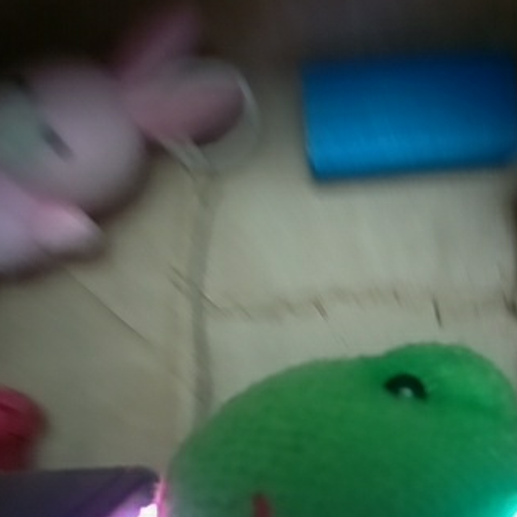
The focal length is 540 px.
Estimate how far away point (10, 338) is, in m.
0.164
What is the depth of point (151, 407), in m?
0.162
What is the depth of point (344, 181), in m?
0.166
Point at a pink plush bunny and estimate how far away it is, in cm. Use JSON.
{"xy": [7, 186], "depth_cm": 13.5}
